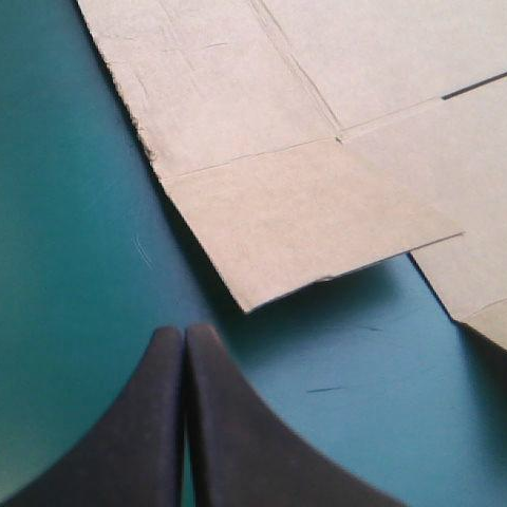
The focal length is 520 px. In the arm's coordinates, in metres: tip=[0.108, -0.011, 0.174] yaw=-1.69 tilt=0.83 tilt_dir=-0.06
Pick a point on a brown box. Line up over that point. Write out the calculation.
Brown box: pixel (298, 211)
Going straight down, the gripper lands at: (200, 421)
Error right in the image ≈ 0.049 m
Error up in the image ≈ 0.086 m
Image right, in the arm's axes = (cos(yaw), sin(yaw)) = (cos(-1.69), sin(-1.69)) = (-0.119, -0.993)
Image up, in the arm's axes = (-sin(yaw), cos(yaw)) = (0.993, -0.119)
Move = error right × image right + error up × image up = 0.049 × (-0.119, -0.993) + 0.086 × (0.993, -0.119) = (0.080, -0.059) m
Goal = tip + move = (0.108, -0.011) + (0.080, -0.059) = (0.188, -0.070) m
Length of the move = √(0.080² + (-0.059)²) = 0.099 m
Already lined up (within 0.02 m)? 0.099 ≥ 0.02, so no
